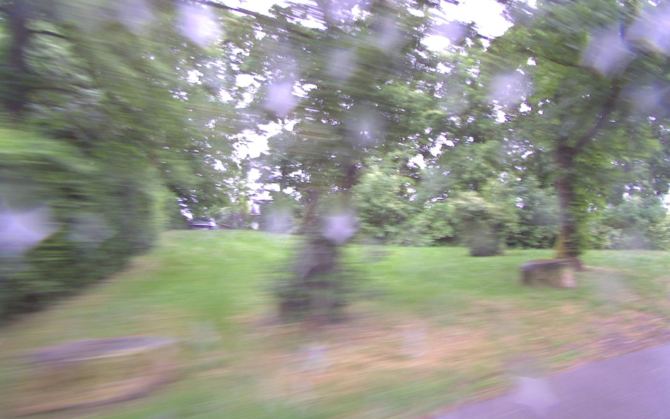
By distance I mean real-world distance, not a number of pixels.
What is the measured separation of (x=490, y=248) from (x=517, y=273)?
17.6 ft

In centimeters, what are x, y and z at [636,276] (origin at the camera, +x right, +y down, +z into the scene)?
(613, 131, 804)

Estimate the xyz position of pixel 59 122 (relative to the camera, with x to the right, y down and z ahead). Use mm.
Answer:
(-7874, -2399, 11726)

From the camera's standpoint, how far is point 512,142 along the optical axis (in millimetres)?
23817

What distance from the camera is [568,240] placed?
9.42 metres

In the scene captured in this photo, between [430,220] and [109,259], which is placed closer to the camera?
[109,259]

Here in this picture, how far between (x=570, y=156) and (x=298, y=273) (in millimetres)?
8274

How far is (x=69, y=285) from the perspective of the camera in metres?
7.01

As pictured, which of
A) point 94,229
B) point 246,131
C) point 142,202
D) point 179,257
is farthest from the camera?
point 142,202

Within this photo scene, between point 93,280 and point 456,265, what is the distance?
7833mm

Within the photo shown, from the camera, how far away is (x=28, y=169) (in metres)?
5.58

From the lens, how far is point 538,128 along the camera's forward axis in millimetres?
9714

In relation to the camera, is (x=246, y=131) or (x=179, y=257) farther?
(x=179, y=257)

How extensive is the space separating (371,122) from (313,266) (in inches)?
81.3

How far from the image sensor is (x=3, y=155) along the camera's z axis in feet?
16.3

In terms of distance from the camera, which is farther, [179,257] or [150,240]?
[150,240]

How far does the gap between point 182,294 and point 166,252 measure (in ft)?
20.8

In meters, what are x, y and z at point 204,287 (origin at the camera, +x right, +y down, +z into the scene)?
(-2.38, 1.37, 7.31)

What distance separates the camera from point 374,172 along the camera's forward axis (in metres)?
17.4

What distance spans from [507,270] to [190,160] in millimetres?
24885

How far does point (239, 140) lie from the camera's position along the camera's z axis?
11.8 feet

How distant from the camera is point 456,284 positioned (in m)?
7.29

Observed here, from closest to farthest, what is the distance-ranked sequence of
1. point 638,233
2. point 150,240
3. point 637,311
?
1. point 637,311
2. point 150,240
3. point 638,233
